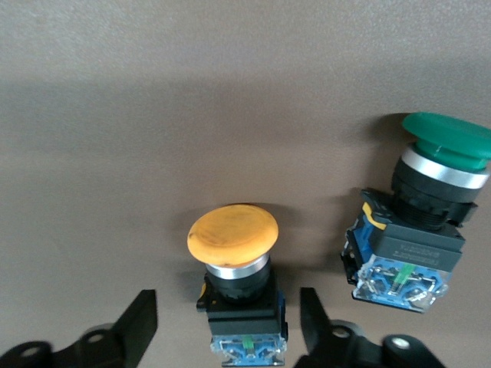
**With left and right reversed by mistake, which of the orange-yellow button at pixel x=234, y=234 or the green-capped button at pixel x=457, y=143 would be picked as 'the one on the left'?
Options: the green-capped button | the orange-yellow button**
the green-capped button

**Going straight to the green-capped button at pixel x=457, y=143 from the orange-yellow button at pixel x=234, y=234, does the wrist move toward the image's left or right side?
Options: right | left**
right

